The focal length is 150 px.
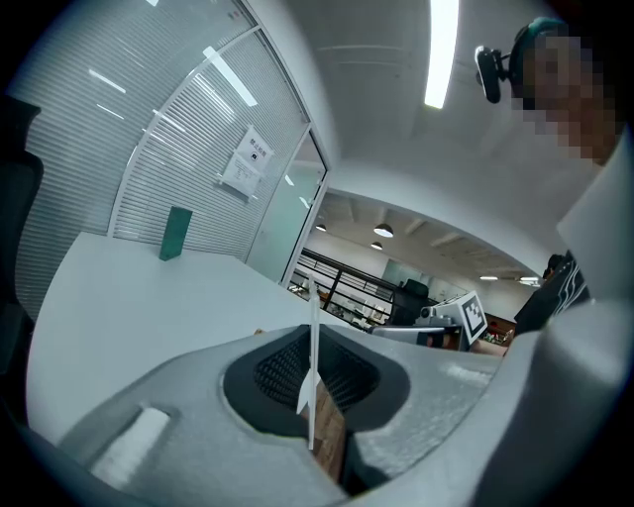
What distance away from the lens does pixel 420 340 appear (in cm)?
15.5

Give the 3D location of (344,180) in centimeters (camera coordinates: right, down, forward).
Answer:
(48.0, -119.5, 236.4)

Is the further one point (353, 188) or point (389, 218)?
point (389, 218)

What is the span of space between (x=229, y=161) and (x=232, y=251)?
71.6cm

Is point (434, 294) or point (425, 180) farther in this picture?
point (434, 294)

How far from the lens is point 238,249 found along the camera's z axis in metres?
1.251

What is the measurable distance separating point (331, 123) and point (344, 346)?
248.8cm

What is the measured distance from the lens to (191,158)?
2.105 ft

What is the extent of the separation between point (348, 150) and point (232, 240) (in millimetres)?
2559

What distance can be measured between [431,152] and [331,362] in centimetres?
329.1

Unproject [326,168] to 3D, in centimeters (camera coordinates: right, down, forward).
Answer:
(17.5, -136.4, 228.0)

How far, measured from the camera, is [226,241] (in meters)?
1.104

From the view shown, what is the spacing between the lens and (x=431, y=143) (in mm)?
1938

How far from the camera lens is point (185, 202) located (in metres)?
0.717

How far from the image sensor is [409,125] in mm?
1806

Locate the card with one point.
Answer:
(313, 333)

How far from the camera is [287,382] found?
7.5 centimetres

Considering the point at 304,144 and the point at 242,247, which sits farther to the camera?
the point at 304,144
